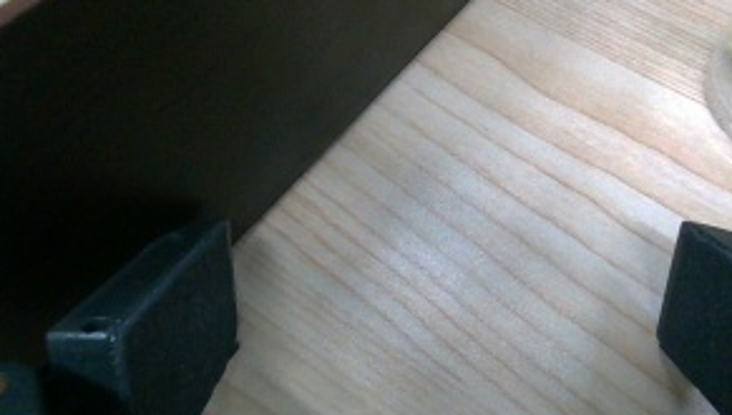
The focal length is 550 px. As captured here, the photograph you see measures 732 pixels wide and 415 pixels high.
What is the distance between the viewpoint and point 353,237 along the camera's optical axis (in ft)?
0.363

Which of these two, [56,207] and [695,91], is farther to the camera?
[695,91]

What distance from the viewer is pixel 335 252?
10.9 centimetres

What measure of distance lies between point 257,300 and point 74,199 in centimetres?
4.3

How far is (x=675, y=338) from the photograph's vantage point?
8.7 cm

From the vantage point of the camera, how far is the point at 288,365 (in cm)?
9.9

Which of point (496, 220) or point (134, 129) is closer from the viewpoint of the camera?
point (134, 129)

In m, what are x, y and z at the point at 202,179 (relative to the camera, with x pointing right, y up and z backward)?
(-0.026, 0.004, -0.090)

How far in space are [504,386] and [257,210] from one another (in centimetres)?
5.7

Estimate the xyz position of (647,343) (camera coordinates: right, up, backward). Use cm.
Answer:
(5.2, -2.5, -9.6)

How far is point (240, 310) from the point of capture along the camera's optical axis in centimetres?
10.4

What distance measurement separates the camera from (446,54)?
13.5cm

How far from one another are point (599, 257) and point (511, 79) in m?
0.048

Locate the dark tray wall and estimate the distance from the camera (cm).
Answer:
[116, 91], 6.7 cm

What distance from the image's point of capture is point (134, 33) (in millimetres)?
65

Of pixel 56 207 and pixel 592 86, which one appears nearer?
pixel 56 207

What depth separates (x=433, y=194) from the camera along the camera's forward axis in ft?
0.376

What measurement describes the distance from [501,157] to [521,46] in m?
0.034
